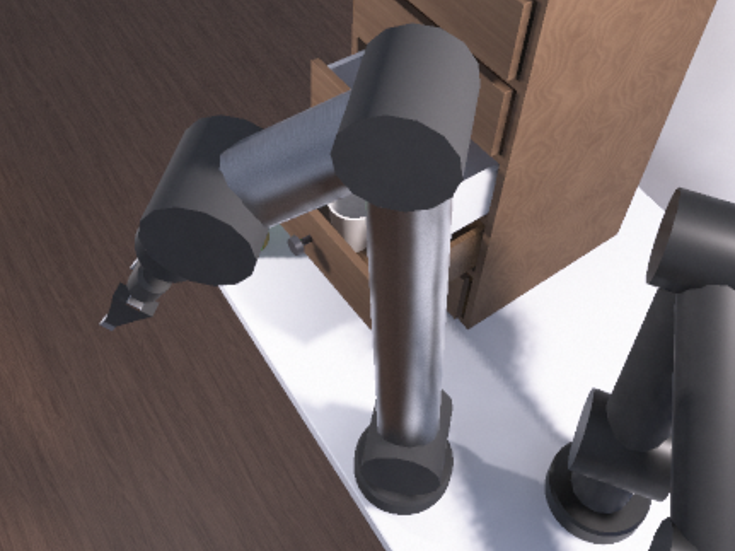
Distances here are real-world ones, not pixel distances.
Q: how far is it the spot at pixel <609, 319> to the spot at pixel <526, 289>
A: 131 mm
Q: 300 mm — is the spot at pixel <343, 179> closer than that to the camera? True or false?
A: false
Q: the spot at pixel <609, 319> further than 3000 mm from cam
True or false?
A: false
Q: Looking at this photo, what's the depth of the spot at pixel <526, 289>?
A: 1264 mm
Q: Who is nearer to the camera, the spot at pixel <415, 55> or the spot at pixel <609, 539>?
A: the spot at pixel <415, 55>
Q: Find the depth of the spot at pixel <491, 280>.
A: 1160 mm
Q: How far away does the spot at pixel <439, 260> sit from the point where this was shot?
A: 717 mm
